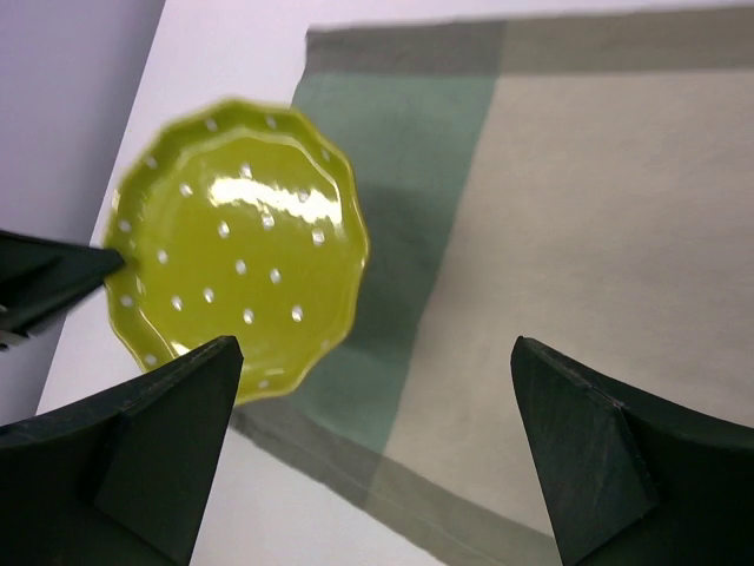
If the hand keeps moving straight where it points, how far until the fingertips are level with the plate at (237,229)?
14.7 cm.

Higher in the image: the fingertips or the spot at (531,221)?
The spot at (531,221).

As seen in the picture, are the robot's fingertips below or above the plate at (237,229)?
Below.

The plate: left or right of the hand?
Left.

